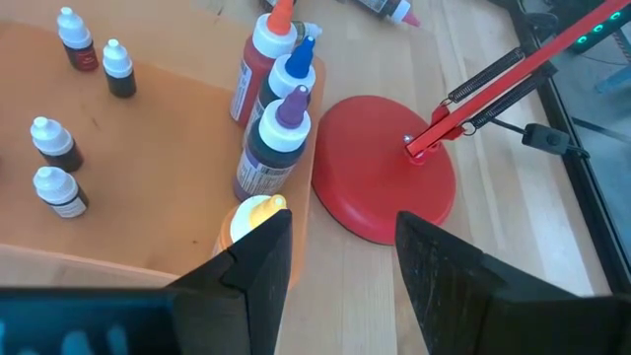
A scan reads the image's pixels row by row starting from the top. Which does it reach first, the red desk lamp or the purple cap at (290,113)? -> the purple cap
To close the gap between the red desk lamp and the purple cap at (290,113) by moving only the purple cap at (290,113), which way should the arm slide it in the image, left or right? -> right
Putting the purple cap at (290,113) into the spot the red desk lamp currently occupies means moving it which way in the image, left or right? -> right
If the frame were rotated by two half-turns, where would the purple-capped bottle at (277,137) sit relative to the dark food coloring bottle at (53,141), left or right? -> right
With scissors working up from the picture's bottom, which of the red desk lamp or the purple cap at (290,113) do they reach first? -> the red desk lamp
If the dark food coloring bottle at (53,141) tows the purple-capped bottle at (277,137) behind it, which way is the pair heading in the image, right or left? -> left
